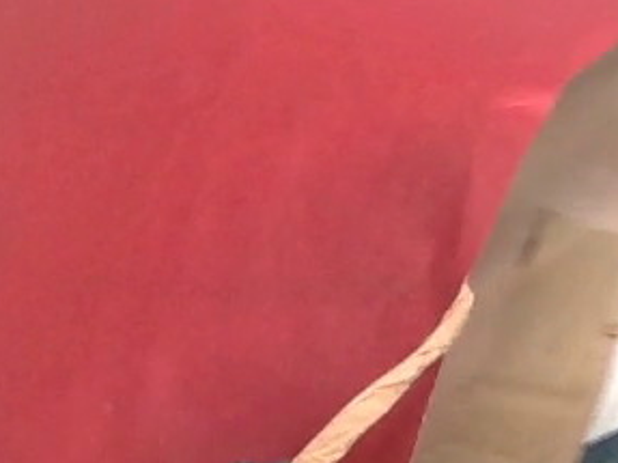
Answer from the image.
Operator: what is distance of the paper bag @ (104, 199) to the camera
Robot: 19.9cm from the camera.
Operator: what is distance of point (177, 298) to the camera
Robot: 18.8cm from the camera.
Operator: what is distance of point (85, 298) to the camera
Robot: 19.1cm from the camera.
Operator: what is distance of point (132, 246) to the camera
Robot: 19.4cm from the camera.
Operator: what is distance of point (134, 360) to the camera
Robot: 18.3cm from the camera.
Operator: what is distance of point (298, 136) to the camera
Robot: 19.5cm from the camera.
